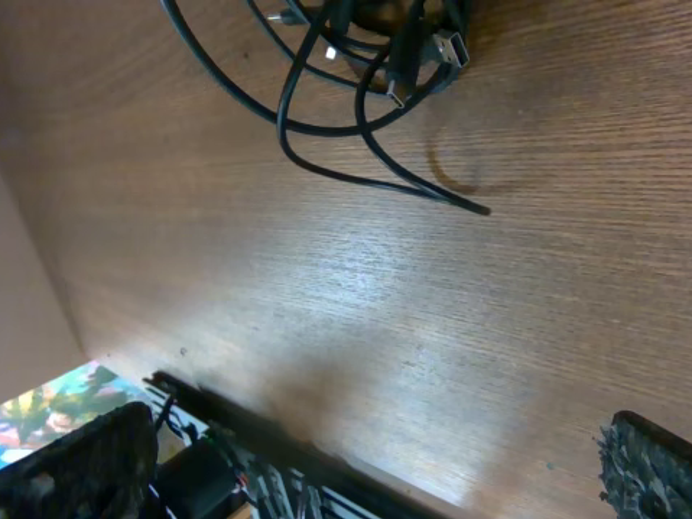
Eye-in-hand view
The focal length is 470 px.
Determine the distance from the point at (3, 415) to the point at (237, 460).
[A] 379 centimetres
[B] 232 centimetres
B

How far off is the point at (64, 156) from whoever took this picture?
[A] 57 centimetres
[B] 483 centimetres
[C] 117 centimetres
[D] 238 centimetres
A

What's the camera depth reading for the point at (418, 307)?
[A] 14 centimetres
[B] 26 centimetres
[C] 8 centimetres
B

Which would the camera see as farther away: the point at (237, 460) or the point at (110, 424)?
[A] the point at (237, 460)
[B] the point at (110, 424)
A

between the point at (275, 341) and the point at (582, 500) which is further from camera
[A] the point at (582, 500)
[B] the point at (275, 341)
B

